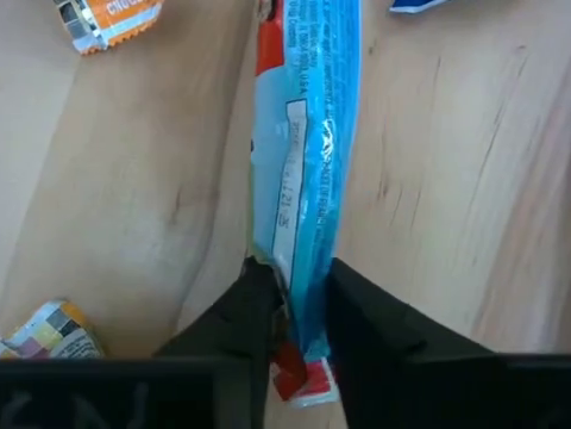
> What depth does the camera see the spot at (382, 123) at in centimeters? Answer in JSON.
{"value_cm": 12.6}
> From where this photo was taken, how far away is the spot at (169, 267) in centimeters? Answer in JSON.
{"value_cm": 11.6}
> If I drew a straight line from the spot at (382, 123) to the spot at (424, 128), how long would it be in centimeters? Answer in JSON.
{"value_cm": 1.4}
